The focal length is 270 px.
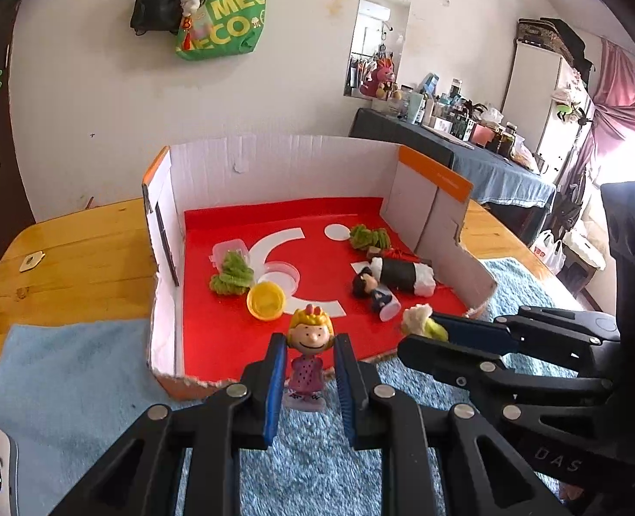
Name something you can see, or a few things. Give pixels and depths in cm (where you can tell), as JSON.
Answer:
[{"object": "wooden table", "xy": [72, 259]}, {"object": "open cardboard box", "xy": [167, 250], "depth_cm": 20.3}, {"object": "blue towel", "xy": [67, 389]}, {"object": "yellow cup", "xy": [266, 300], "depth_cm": 20.5}, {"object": "blonde girl figurine", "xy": [308, 355], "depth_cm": 10.9}, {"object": "clear lid", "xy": [283, 272]}]

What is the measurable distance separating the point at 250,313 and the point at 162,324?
75mm

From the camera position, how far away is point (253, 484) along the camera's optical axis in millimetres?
112

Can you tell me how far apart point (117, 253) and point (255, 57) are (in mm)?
1087

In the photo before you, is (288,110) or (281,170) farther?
(288,110)

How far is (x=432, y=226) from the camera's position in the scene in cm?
28.5

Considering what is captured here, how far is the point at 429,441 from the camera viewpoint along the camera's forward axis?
6.1 centimetres

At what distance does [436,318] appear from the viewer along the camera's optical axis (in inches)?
5.25

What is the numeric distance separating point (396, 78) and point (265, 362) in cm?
150.1

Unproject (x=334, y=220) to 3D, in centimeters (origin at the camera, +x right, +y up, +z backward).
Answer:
(2.1, 4.8, -33.9)

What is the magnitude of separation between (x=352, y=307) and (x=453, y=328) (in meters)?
0.111

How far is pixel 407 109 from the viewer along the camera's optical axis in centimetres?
107.2

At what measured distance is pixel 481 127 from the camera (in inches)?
45.56

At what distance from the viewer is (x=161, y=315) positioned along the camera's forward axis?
0.156m

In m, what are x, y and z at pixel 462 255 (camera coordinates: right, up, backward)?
(0.149, 0.004, -0.246)

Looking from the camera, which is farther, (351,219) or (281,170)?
(351,219)

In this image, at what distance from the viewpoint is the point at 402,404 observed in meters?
0.069

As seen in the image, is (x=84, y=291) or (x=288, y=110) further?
(x=288, y=110)
